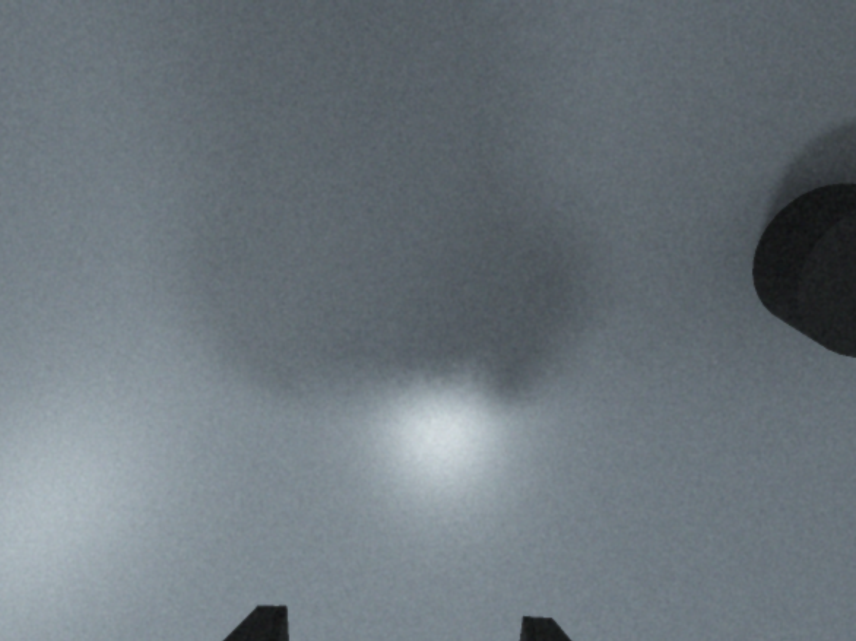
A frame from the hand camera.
Q1. Left of the end effector or right of it, where's the cap?
A1. Right

Q2. How far laterally do the gripper fingers have to travel to be aligned with the surface at column 157, row 393?
A2. Left by 0.072 metres

Q3. How far off are the gripper fingertips from the surface at column 408, row 634?
A3. About 0.083 metres

Q4. What distance along the pointing axis separates the jaws from the cap?
A4. About 0.039 metres

Q5. How much does the wrist need to advance for the fingertips to be even with the surface at column 157, row 393?
A5. About 0.059 metres

Q6. How far above or below the gripper's pointing line is the cap in the wrist camera image?
A6. Up by 0.070 metres

